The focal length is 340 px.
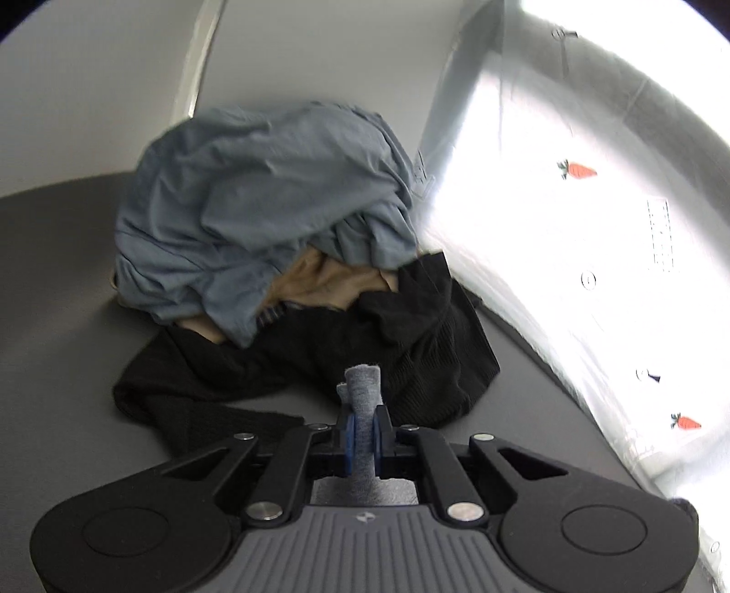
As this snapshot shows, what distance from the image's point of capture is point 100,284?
0.988 ft

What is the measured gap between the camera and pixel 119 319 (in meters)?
0.286

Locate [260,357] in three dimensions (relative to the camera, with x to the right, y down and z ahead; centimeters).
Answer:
(-9.5, 2.4, 30.4)

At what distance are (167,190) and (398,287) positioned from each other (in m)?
0.265

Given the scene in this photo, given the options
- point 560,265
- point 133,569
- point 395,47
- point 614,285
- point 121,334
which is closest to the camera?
point 133,569

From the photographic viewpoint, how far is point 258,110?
11.57 inches

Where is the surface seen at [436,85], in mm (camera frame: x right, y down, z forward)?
(125, -421, 463)

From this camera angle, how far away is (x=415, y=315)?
354mm

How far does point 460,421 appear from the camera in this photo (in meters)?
0.381

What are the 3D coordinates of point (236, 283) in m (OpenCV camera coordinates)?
(-0.125, -0.047, 0.316)

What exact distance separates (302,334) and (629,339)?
0.517 metres

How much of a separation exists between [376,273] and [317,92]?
233mm

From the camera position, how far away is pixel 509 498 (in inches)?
2.58

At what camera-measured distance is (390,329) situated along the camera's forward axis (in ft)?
1.066

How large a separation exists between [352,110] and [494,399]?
1.335ft

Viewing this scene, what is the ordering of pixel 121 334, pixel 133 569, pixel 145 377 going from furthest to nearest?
pixel 121 334 → pixel 145 377 → pixel 133 569

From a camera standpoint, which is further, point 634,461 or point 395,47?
point 634,461

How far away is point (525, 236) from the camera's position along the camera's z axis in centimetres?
52.3

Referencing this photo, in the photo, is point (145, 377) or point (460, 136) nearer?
point (145, 377)

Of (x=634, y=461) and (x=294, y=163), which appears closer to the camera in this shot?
(x=294, y=163)

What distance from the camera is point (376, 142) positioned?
1.127 feet

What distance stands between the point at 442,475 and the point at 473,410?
35.3 cm

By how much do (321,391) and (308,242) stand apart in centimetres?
15.8
